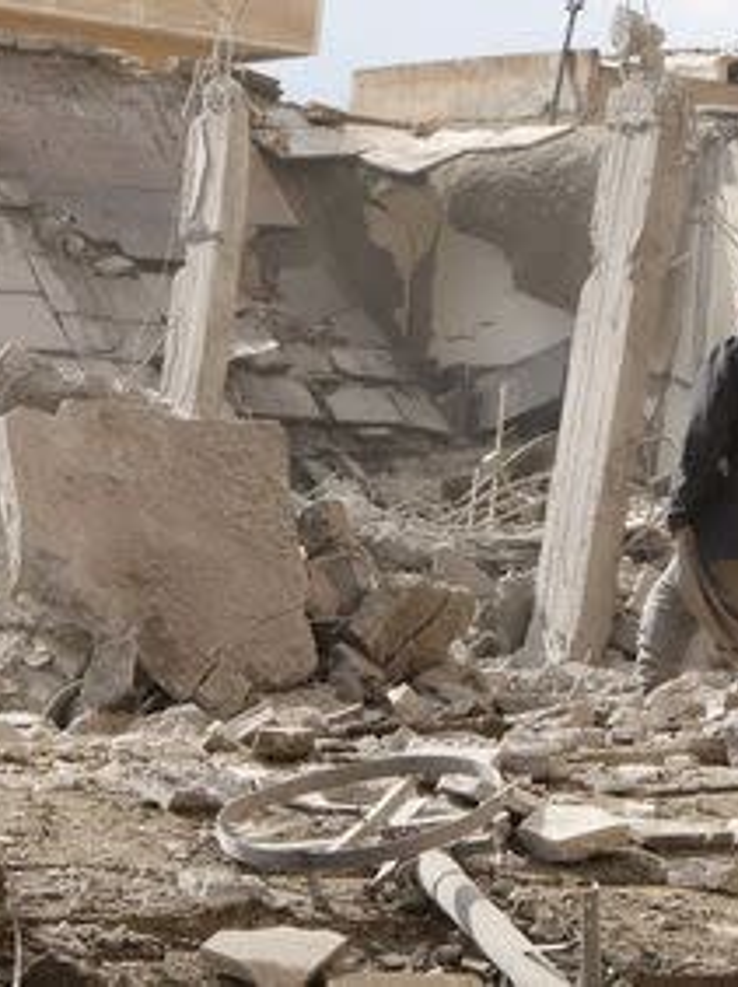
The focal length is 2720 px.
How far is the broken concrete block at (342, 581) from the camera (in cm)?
974.2
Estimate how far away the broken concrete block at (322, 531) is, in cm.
1017.2
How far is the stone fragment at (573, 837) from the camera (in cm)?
490.6
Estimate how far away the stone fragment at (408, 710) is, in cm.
769.7
